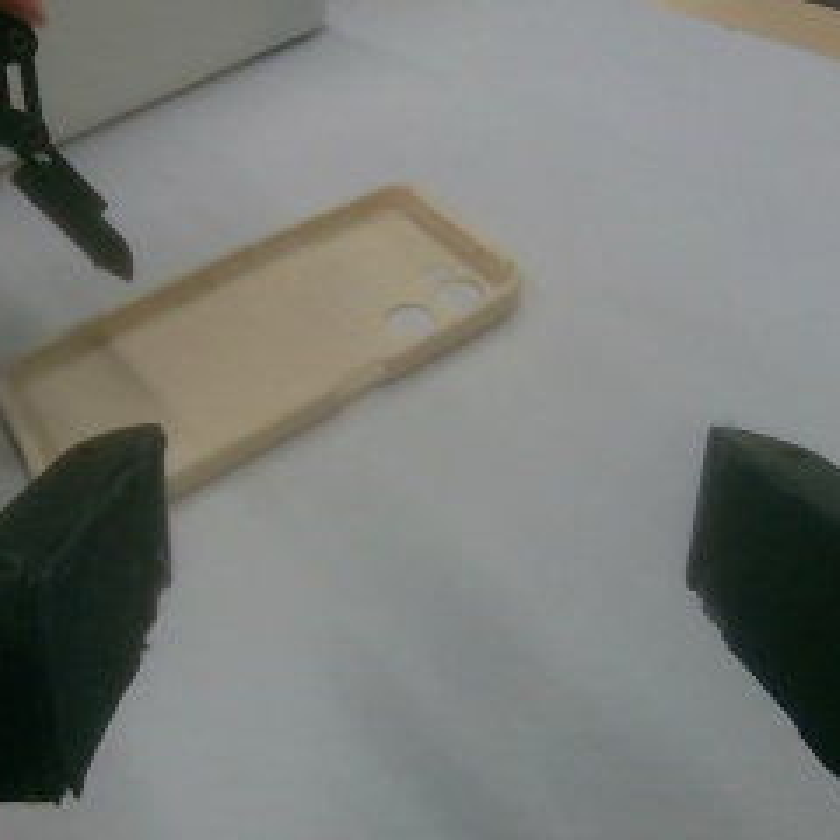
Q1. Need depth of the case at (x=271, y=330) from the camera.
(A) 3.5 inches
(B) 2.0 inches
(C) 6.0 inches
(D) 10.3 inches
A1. D

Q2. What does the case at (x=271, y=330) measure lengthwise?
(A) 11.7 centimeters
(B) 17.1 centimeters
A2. B

